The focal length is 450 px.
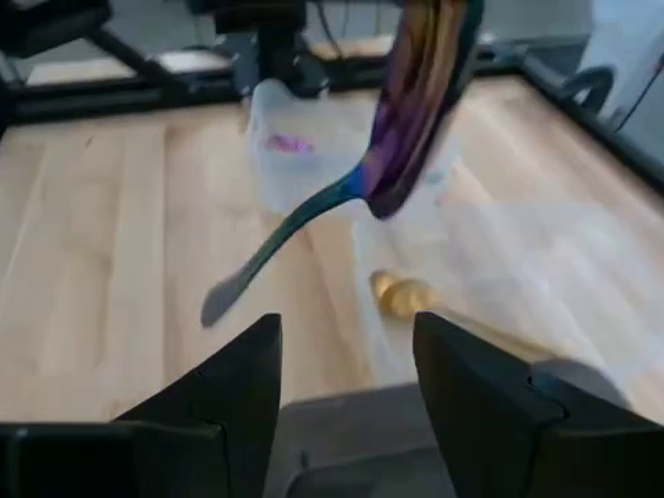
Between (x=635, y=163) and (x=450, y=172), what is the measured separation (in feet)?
0.727

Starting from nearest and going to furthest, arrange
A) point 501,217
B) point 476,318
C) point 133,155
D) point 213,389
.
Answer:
point 213,389, point 476,318, point 501,217, point 133,155

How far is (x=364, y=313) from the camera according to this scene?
1.257 feet

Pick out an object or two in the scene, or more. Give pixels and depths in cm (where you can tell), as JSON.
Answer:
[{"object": "gold spoon", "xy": [400, 293], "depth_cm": 37.5}, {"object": "teal handle", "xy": [305, 216]}]

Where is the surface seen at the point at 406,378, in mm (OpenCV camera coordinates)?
(56, 98, 342)

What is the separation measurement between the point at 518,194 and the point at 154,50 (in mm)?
620

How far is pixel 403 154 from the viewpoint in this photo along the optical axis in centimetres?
10.2

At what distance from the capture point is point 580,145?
0.590m

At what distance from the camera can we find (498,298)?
0.403 m

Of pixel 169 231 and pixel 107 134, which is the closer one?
pixel 169 231

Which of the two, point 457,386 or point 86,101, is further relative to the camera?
point 86,101

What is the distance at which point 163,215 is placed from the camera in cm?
45.5

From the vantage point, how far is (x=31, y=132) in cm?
55.1

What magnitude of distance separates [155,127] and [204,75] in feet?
0.383

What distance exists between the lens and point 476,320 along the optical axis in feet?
1.260

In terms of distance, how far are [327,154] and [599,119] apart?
0.369 meters

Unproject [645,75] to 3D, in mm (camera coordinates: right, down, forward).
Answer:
(1465, -813, 2153)

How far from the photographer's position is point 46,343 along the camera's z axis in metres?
0.342
